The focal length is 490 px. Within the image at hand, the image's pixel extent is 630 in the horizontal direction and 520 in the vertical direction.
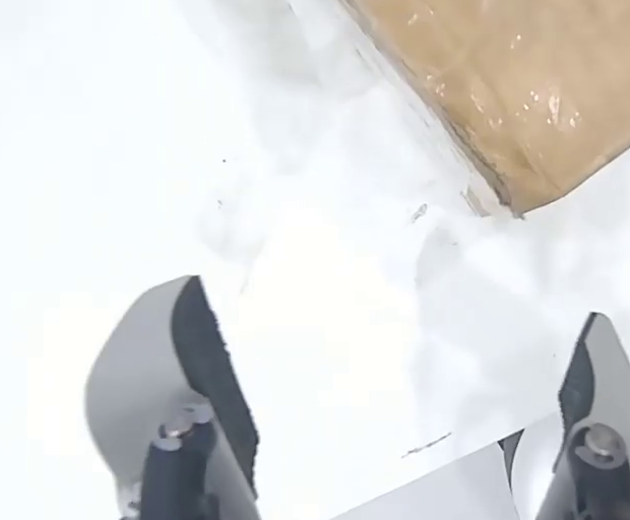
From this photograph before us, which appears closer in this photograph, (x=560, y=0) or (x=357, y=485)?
(x=560, y=0)

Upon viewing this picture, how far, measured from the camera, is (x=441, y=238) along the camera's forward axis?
285 mm

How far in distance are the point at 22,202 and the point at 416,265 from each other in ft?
0.881

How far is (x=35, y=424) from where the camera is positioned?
379 mm

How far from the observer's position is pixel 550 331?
0.888 feet

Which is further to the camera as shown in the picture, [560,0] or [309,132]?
[309,132]

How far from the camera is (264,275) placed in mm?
318

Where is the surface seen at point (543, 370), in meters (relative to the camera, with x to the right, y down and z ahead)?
(0.138, 0.066, 0.273)

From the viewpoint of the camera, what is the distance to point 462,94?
0.392 ft

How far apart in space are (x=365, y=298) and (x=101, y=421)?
0.714 feet

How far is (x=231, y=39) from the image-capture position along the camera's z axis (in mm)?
310

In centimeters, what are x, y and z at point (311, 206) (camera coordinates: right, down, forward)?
(-0.2, -3.2, 30.5)

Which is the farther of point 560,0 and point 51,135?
point 51,135

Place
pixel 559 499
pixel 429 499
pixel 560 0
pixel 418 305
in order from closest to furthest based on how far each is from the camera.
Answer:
pixel 559 499, pixel 560 0, pixel 418 305, pixel 429 499

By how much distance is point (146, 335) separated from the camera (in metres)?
0.104

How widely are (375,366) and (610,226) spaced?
163 millimetres

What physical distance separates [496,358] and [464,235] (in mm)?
78

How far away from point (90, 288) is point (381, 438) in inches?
8.67

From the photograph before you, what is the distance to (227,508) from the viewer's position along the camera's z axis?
8.2 centimetres

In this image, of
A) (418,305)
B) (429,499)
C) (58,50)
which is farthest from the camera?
(429,499)

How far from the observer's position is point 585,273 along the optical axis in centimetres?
26.2

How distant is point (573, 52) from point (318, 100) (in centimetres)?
19.9

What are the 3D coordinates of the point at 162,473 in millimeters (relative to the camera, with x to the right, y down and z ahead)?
(-26, 36, 82)
